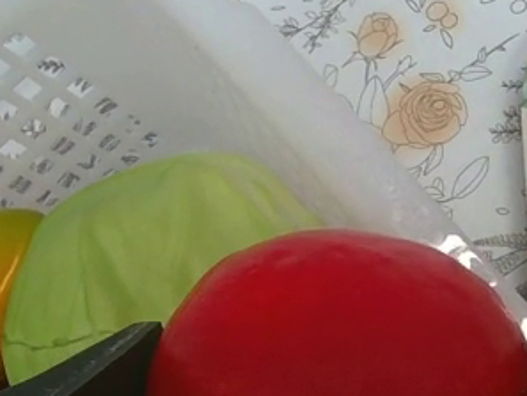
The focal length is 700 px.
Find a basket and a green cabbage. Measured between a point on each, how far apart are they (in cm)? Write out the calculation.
Basket: at (86, 55), depth ≈ 21.8 cm
Green cabbage: at (121, 249), depth ≈ 17.0 cm
Difference in the image plane ≈ 6.7 cm
Depth difference = 21.8 − 17.0 = 4.8 cm
Straight-line distance = √(difference in the image plane² + depth difference²) = √(6.7² + 4.8²) = 8.2 cm
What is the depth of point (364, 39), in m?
0.284
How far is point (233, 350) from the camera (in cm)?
11.7
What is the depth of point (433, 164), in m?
0.275
